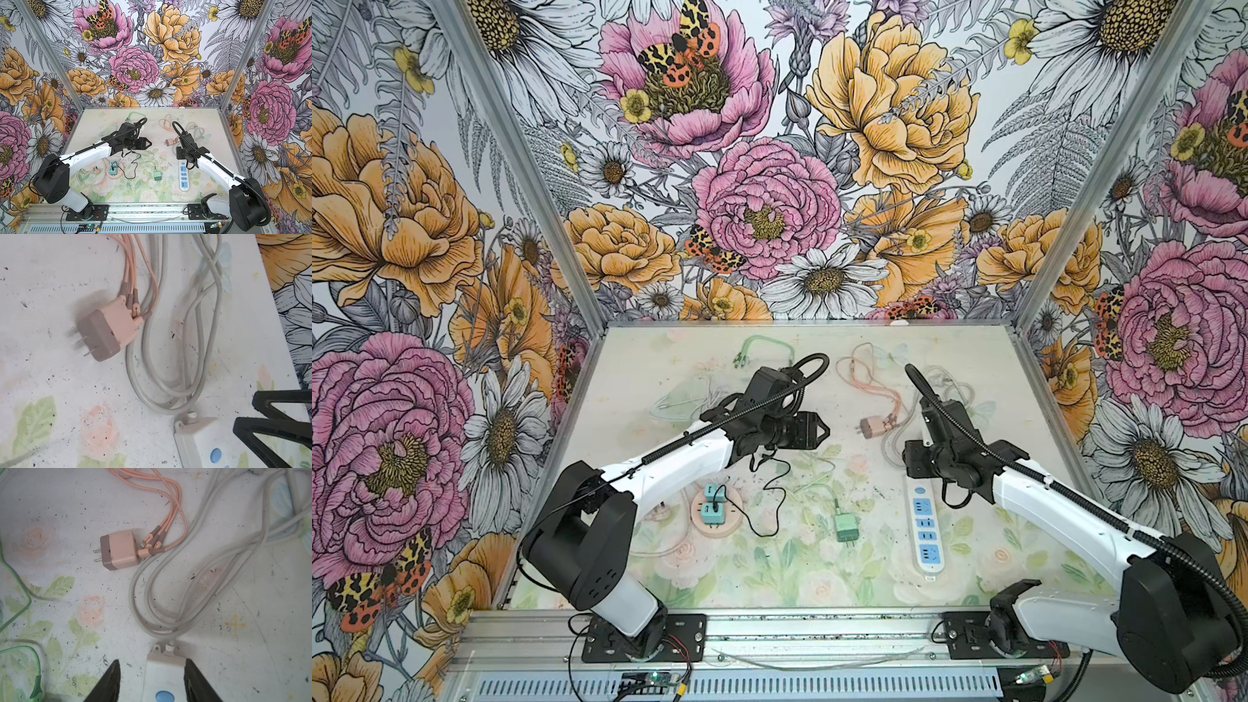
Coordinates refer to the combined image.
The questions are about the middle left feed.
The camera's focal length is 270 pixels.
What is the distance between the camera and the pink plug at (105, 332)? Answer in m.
Around 0.243 m.
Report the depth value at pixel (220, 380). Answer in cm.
39.8 cm from the camera.
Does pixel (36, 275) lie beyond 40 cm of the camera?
No
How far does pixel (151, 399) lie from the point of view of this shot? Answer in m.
About 0.299 m.
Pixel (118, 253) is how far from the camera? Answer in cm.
I'd estimate 31.5 cm.
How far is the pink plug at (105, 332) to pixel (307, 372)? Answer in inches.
Estimated: 21.2 in.
